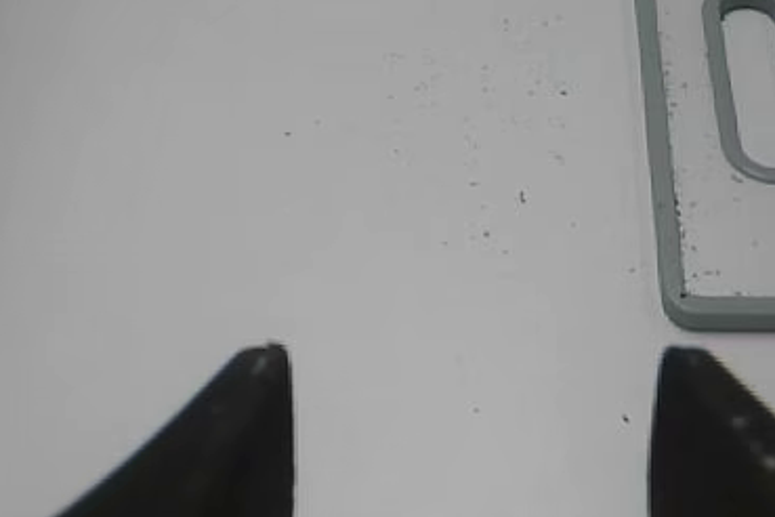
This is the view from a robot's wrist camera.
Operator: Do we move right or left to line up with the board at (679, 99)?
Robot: right
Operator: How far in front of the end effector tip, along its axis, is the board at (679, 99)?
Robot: approx. 306 mm
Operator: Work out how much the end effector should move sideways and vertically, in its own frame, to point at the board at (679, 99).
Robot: right: 89 mm / down: 57 mm
